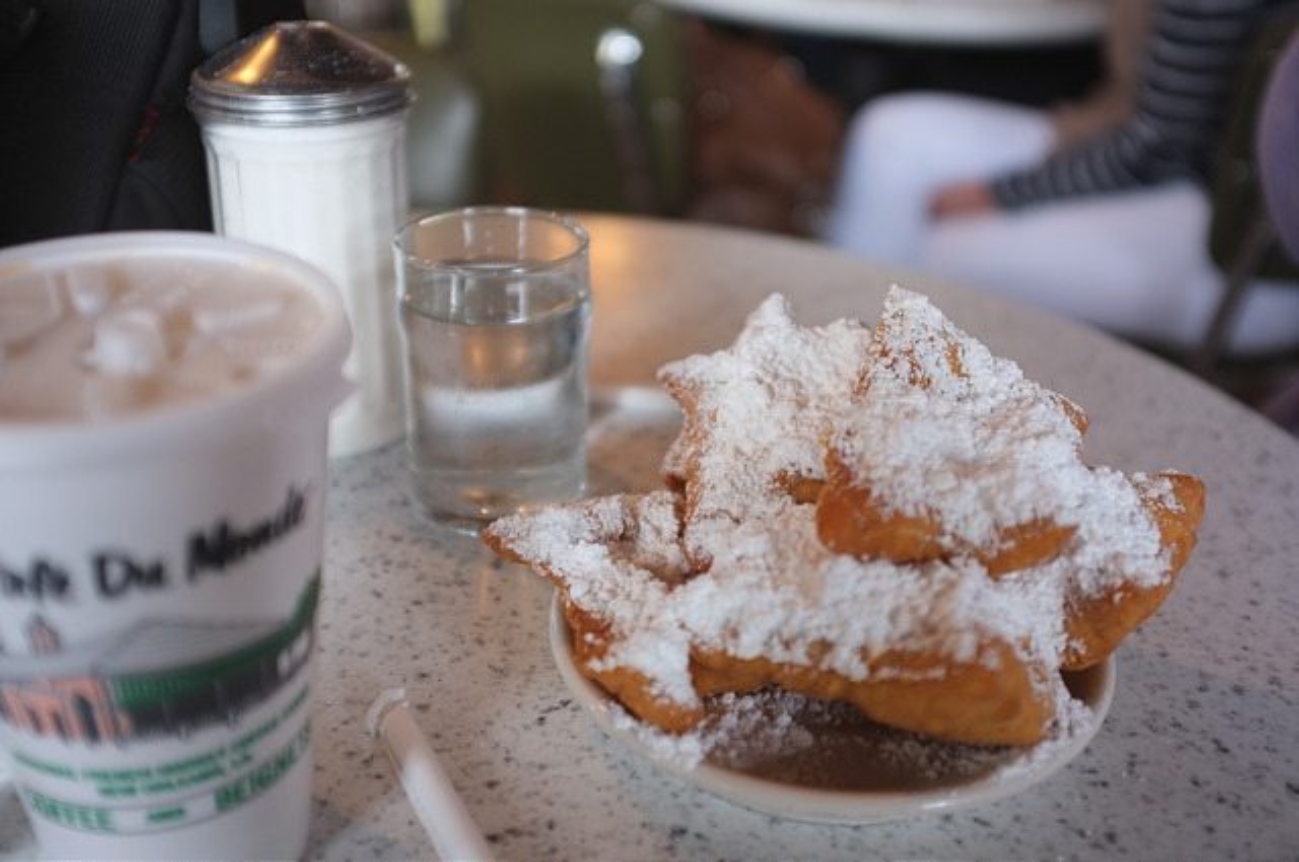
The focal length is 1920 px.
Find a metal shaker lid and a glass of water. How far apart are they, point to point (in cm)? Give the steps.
Metal shaker lid: at (299, 78), depth ≈ 59.1 cm
Glass of water: at (496, 357), depth ≈ 61.9 cm
Difference in the image plane ≈ 10.3 cm
Depth difference = 61.9 - 59.1 = 2.8 cm
Distance = √(difference in the image plane² + depth difference²) = √(10.3² + 2.8²) = 10.7 cm
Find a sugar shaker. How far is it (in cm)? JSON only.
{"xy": [319, 183], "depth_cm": 61.8}
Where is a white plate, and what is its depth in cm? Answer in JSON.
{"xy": [843, 755], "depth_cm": 50.2}
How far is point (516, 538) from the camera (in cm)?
53.7
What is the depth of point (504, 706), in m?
0.539
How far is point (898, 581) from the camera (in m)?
0.484
